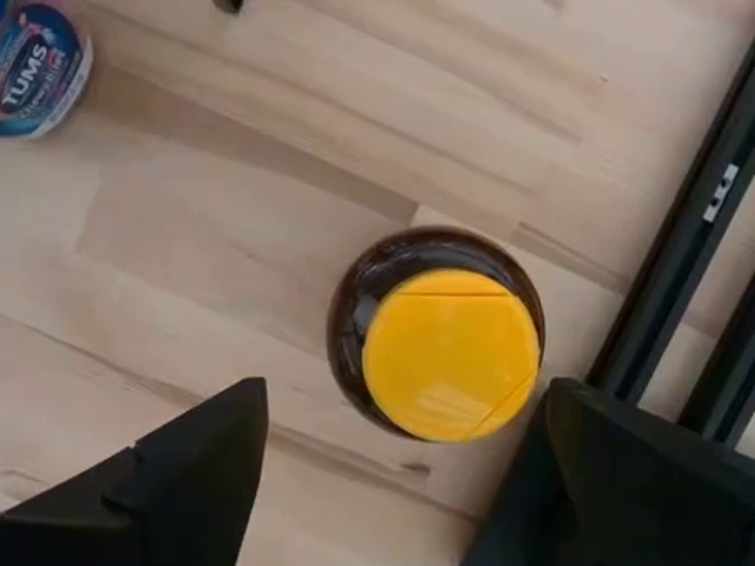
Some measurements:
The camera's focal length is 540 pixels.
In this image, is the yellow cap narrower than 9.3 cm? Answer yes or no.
Yes
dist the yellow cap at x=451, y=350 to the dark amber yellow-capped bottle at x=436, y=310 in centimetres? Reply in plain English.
Measured point to point, the yellow cap at x=451, y=350 and the dark amber yellow-capped bottle at x=436, y=310 are 1.1 cm apart.
